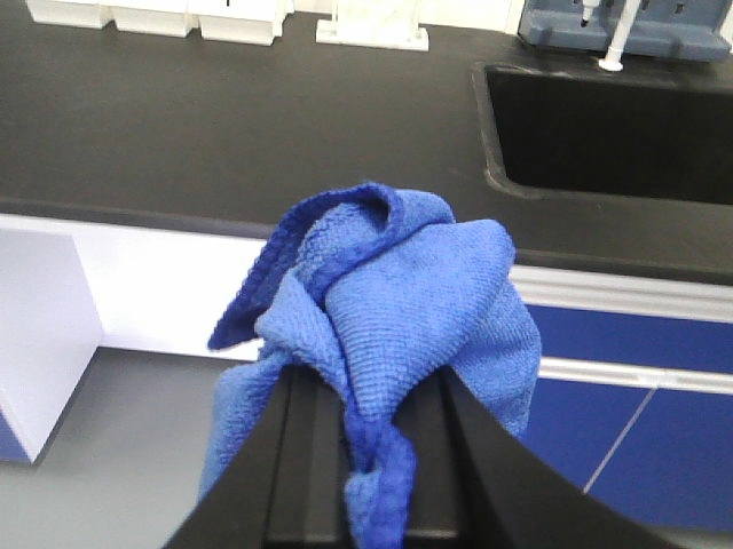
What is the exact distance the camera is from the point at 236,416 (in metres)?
0.116

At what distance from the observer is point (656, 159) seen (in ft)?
3.722

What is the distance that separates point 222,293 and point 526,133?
731 mm

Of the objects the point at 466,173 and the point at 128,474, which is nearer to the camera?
the point at 466,173

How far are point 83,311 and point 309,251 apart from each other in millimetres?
1300

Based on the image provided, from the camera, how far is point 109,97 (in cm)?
85.2

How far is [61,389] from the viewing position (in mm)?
1215

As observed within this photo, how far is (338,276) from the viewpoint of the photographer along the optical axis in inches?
4.64

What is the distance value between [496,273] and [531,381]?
34mm

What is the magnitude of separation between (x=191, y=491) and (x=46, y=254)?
0.561 metres

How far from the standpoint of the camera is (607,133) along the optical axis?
3.638ft

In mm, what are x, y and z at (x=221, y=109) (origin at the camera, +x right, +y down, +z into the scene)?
(-217, -221, 853)

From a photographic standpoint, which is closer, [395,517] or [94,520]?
[395,517]

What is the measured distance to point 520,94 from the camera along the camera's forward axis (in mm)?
1073

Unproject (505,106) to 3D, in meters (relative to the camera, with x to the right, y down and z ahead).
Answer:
(0.267, -0.287, 1.089)

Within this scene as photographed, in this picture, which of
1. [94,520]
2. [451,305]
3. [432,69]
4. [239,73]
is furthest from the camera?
[94,520]

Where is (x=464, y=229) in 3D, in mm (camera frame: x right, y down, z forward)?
(23, -6, 133)

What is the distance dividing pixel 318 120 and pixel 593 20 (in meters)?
0.661

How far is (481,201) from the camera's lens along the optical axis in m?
0.720

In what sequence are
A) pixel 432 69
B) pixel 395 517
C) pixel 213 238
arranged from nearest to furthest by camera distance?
1. pixel 395 517
2. pixel 213 238
3. pixel 432 69

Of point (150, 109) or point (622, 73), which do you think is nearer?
point (150, 109)

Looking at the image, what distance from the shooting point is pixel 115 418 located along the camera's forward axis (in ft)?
4.273

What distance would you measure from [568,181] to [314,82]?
57.5 cm
